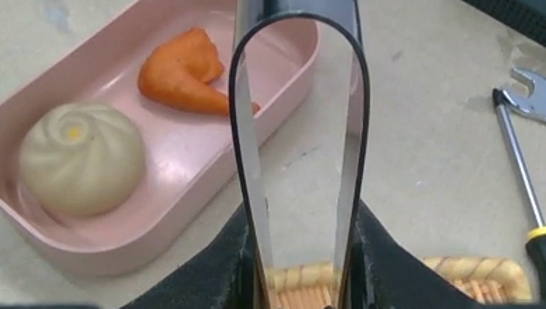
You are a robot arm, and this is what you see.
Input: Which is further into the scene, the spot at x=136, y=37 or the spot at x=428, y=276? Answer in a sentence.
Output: It would be the spot at x=136, y=37.
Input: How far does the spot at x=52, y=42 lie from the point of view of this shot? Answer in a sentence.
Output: It's about 0.37 m away.
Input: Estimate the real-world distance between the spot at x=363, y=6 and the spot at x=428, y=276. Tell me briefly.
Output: roughly 0.34 m
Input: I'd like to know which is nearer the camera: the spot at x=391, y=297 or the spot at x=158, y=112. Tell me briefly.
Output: Should be the spot at x=391, y=297.
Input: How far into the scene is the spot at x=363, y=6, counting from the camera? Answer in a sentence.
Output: I'd say 0.41 m.
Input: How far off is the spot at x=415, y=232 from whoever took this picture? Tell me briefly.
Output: About 0.33 m.
